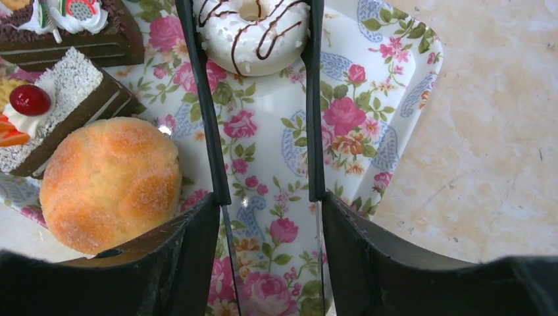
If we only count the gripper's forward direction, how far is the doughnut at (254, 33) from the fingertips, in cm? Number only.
6.3
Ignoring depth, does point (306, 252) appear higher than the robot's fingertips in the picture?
No
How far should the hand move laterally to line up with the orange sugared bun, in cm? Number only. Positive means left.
7.0
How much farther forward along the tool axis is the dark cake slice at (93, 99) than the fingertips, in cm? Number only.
3.1
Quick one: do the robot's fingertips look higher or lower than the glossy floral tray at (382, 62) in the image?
Lower
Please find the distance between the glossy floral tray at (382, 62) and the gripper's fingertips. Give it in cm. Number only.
11.9
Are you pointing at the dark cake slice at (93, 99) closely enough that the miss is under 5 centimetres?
No
